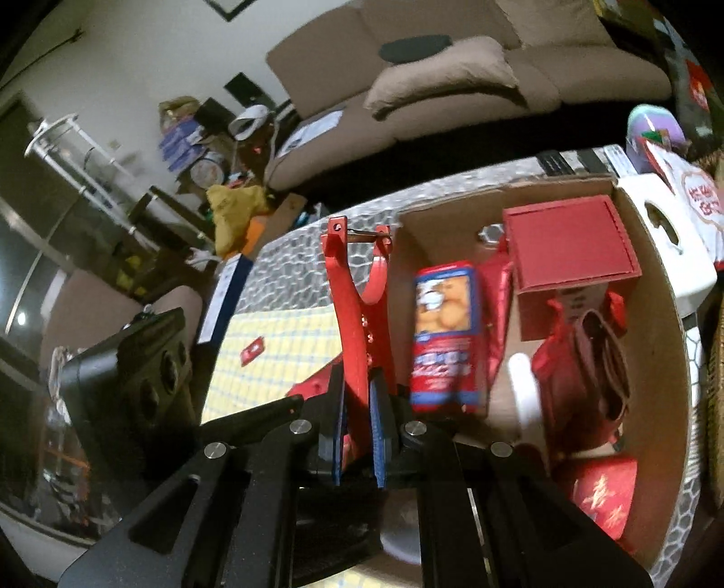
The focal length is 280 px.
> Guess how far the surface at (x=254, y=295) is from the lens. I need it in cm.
64.1
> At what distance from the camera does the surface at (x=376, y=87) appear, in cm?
75.8
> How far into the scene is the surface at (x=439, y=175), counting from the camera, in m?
0.964
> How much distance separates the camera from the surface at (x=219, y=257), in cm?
124.3
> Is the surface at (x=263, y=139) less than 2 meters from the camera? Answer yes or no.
yes
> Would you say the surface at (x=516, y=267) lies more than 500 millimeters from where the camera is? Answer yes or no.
no
